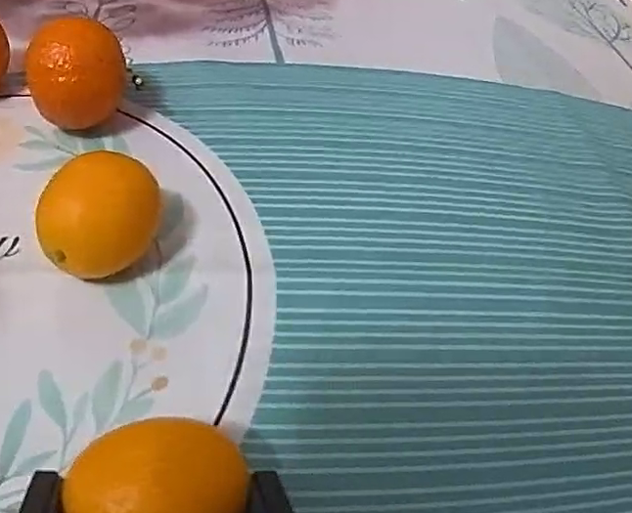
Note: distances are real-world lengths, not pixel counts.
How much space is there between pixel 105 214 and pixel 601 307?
152mm

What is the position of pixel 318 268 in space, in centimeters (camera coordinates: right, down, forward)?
(0.1, 0.3, 16.9)

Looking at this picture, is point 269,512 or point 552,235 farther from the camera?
point 552,235

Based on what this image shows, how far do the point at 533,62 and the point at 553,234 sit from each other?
122 millimetres

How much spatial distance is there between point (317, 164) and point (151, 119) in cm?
6.1

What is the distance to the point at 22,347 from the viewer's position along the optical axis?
0.139 meters

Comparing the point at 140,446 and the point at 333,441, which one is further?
the point at 333,441

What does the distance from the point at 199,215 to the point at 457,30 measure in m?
0.182

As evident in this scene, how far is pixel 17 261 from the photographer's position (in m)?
0.156

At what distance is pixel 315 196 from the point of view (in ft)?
0.620

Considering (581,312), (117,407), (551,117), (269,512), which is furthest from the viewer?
(551,117)

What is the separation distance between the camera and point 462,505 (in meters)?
0.131

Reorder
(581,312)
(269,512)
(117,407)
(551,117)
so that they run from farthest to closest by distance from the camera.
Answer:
(551,117) > (581,312) > (117,407) > (269,512)

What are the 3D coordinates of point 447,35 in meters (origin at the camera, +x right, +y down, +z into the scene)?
(0.069, -0.107, 0.276)

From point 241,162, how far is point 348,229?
4.3 centimetres

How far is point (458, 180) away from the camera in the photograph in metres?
0.205

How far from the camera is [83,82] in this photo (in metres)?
0.173

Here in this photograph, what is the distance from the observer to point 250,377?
144 millimetres

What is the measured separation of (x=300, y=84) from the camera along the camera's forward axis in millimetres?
229

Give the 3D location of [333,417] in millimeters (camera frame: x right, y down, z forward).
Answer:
(5, 38, 141)

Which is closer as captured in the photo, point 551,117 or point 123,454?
point 123,454

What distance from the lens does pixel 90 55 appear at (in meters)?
0.173
